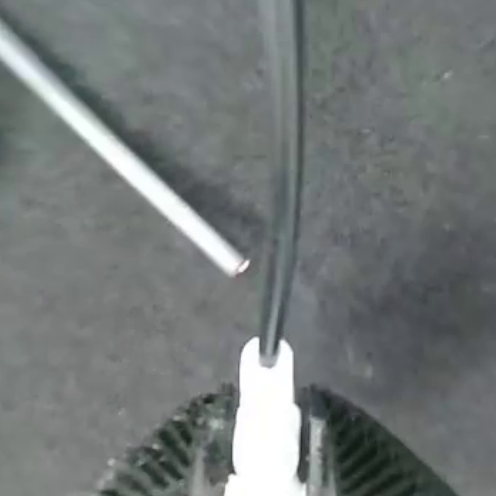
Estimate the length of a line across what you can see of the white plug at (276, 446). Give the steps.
True span ≈ 1.3 cm
Edge pixels: (232, 443), (300, 449)
Apparent span = √((300 - 232)² + (449 - 443)²) = 68 px
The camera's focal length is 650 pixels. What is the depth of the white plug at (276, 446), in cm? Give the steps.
Distance = focal length · true span / apparent span = 650 · 1.3 / 68 = 12.4 cm
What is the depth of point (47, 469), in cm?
19.7
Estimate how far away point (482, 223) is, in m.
0.13
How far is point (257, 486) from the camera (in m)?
0.12
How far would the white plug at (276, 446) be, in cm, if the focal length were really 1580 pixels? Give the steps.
Distance = focal length · true span / apparent span = 1580 · 1.3 / 68 = 30.2 cm
